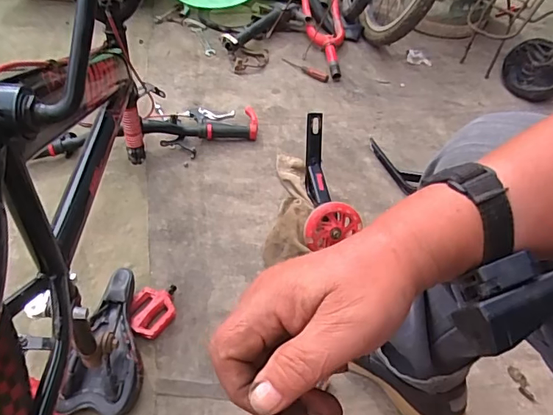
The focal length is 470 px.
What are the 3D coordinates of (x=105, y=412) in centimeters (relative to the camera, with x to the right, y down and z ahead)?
(-24.2, 28.9, 65.4)

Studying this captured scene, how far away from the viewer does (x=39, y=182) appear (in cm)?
92.3

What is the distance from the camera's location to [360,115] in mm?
1156

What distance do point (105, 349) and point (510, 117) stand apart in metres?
0.579

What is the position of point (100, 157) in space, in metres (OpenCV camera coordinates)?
(-0.244, -0.069, 0.641)

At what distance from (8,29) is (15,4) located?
13.8 cm

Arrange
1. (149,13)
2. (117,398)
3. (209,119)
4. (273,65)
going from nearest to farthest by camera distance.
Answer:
(117,398), (209,119), (273,65), (149,13)

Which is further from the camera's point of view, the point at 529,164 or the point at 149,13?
the point at 149,13

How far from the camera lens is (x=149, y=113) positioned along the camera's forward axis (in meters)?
1.047

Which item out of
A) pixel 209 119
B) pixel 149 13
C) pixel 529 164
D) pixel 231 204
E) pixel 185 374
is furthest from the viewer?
pixel 149 13

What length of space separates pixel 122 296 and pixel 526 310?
618mm

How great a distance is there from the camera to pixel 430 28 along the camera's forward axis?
1345mm

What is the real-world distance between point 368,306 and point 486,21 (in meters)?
1.364

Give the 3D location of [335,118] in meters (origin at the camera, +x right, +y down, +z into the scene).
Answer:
(0.142, -0.213, 1.138)

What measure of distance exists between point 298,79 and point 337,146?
27.2 centimetres

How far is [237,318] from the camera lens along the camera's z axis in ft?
0.819

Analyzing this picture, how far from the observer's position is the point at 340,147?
106.8 cm

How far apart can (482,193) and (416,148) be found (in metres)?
0.850

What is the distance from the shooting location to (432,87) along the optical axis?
1.242m

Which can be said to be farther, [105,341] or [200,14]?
[200,14]

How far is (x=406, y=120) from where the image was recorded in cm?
115.6

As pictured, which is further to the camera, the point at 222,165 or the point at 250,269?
the point at 222,165

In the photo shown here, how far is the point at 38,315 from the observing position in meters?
0.528
